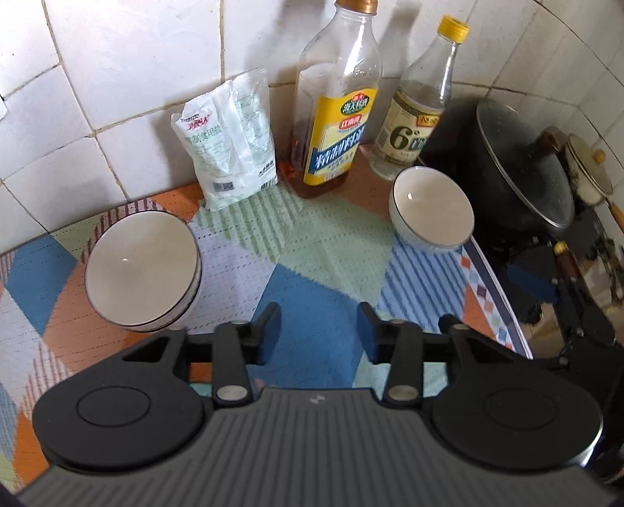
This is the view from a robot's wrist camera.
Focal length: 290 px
From where this photo was taken, how far away is point (247,143)? Use millimeters. Roughly is fine.

292

What distance is there between point (126,312) and point (298,345)? Use millimeters. Roughly is fine.

176

Which object lies further away from the lens, point (93,71) or point (197,169)?

point (197,169)

